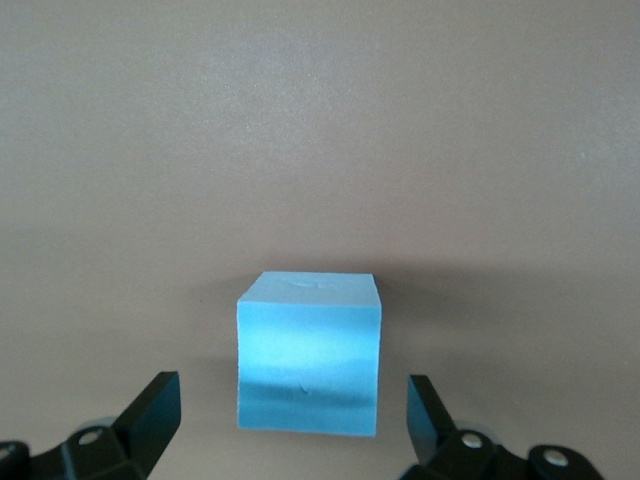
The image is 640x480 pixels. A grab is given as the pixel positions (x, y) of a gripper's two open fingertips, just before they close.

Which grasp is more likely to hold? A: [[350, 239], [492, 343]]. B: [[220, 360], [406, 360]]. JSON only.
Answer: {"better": "B", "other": "slips"}

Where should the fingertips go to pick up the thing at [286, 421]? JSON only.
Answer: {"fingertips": [[230, 339], [396, 345]]}

